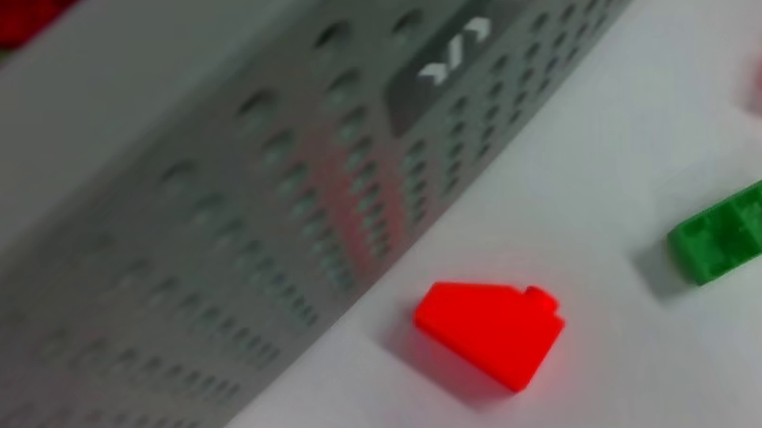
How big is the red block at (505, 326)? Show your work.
Actual size ≈ 3.0 cm
Edges: (440, 283), (546, 353)
Size in the image = √((546 - 440)² + (353 - 283)²) = 127 px
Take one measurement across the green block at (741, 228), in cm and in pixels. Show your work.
Actual size ≈ 1.5 cm
Edges: (726, 200), (756, 257)
Size in the image = √((756 - 726)² + (257 - 200)²) = 64 px
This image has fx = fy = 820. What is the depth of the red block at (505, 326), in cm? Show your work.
Distance = focal length · actual size / size in the image = 820 · 3.0 / 127 = 19.4 cm
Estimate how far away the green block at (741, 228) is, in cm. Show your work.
Distance = focal length · actual size / size in the image = 820 · 1.5 / 64 = 19.2 cm
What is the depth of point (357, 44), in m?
0.089
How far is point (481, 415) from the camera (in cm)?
20.4
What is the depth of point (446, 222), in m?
0.217
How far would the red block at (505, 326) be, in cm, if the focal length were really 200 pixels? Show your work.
Distance = focal length · actual size / size in the image = 200 · 3.0 / 127 = 4.7 cm
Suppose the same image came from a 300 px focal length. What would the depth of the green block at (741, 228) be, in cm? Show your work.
Distance = focal length · actual size / size in the image = 300 · 1.5 / 64 = 7.0 cm
